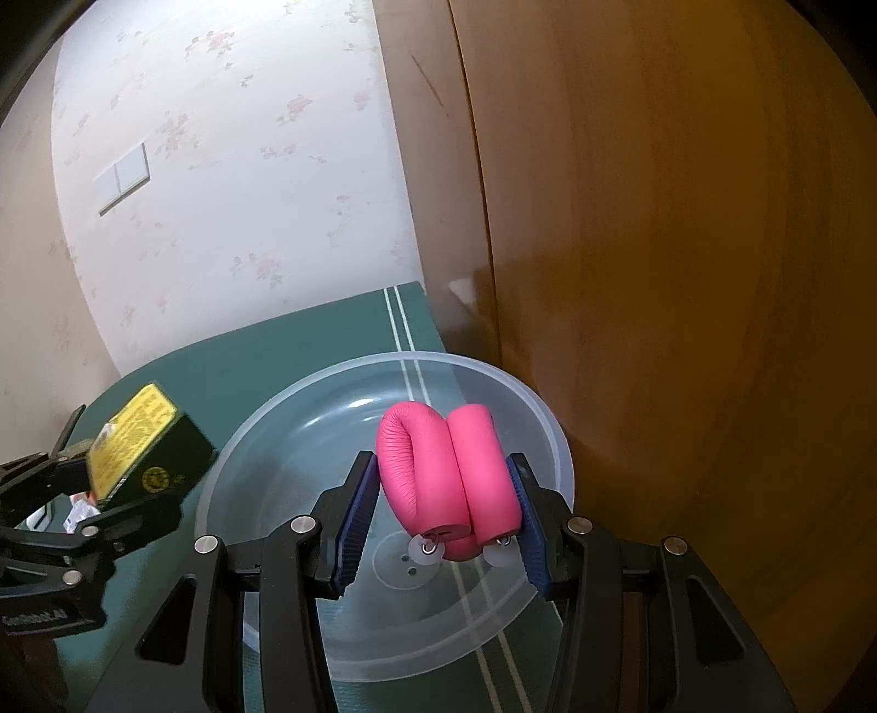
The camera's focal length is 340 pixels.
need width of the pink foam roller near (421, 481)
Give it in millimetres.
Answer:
Around 25 millimetres, I'd say.
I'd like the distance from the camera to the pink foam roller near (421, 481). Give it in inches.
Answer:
4 inches from the camera.
